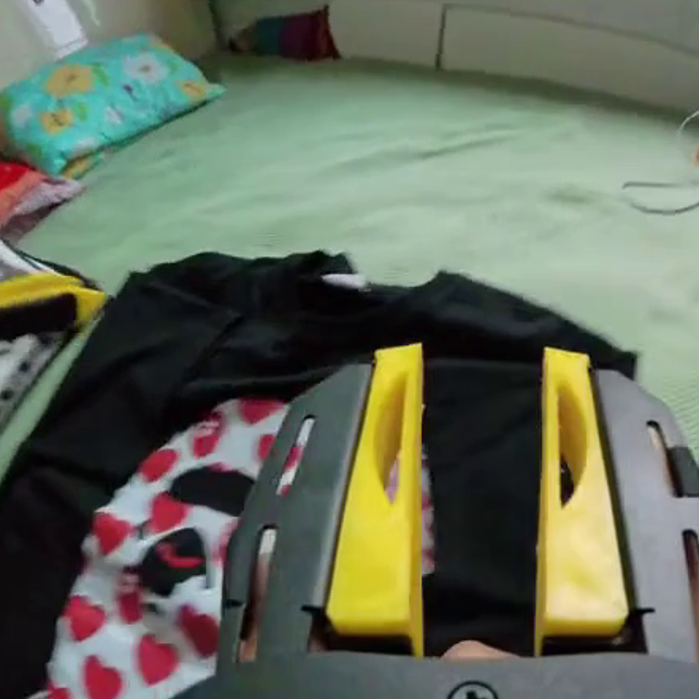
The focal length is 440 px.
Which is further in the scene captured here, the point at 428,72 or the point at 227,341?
the point at 428,72

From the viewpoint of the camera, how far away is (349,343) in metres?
0.365

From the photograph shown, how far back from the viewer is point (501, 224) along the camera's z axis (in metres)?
0.503

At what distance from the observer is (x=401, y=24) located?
3.501ft

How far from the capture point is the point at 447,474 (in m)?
0.279

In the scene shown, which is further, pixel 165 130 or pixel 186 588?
pixel 165 130

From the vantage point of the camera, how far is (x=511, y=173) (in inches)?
23.91

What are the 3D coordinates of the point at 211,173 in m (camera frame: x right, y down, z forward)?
(-0.233, -0.275, 0.686)

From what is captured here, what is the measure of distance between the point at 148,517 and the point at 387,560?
0.294 metres

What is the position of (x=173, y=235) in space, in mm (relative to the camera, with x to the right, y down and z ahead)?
(-232, -143, 556)

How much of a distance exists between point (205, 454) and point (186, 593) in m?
0.108

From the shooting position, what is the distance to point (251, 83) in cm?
107.9

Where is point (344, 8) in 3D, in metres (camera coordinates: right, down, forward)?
(-0.086, -0.986, 1.101)

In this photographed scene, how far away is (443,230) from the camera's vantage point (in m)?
0.499

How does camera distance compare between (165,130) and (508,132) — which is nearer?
(508,132)

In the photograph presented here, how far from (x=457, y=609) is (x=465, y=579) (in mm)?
18

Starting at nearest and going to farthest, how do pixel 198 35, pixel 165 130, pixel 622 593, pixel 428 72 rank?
1. pixel 622 593
2. pixel 165 130
3. pixel 428 72
4. pixel 198 35

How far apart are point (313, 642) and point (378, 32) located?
4.659 ft

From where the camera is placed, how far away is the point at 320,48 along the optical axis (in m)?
1.189

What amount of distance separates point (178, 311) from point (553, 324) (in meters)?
0.352

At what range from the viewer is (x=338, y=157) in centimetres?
67.1

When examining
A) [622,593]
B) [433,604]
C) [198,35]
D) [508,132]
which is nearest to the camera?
[622,593]

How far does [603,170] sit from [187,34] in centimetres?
131.9
